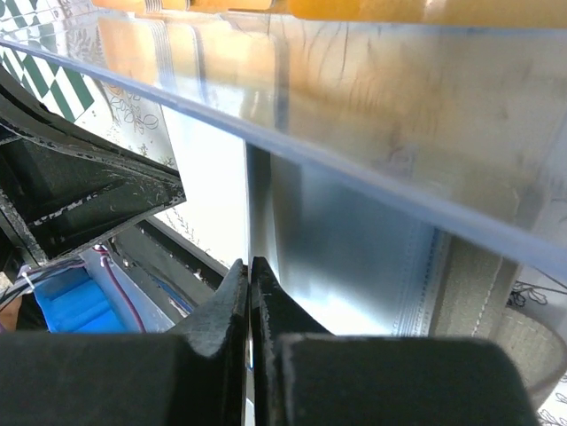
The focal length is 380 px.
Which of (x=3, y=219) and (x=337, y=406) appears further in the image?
(x=3, y=219)

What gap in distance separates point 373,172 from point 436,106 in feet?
0.078

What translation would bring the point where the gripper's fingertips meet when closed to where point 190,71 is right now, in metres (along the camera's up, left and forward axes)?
(0.078, 0.025, 0.005)

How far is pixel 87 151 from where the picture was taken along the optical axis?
17.3 cm

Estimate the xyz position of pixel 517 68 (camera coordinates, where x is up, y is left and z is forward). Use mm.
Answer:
(28, -45, 78)

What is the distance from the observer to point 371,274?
13.0 centimetres

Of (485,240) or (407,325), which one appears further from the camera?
(407,325)

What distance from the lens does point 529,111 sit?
80mm

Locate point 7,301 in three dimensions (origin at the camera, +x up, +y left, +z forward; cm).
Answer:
(-17.7, 55.3, 71.7)

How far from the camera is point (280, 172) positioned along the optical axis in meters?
0.137

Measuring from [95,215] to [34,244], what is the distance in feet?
0.102

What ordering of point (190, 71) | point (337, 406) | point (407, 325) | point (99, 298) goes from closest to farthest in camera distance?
point (337, 406)
point (407, 325)
point (190, 71)
point (99, 298)

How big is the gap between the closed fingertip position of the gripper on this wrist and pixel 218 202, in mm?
52

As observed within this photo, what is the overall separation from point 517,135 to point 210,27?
106mm

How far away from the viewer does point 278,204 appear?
14.7 centimetres

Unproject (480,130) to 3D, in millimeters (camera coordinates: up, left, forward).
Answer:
(18, -43, 88)

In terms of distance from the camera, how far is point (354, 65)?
10.2 cm

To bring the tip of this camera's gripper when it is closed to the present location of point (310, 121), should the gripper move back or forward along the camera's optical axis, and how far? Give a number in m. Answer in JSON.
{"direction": "back", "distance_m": 0.030}

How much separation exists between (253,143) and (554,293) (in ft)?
0.298

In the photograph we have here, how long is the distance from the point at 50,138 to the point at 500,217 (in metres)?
0.172

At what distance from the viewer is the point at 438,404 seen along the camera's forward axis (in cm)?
3.1

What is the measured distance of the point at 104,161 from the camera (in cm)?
17.9

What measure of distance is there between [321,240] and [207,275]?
0.149m

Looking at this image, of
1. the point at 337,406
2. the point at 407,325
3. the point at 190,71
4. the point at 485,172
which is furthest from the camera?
the point at 190,71

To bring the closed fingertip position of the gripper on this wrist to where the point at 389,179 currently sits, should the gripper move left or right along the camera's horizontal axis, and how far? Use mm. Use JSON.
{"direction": "right", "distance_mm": 41}

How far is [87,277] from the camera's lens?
82.2 cm

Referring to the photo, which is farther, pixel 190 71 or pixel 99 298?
pixel 99 298
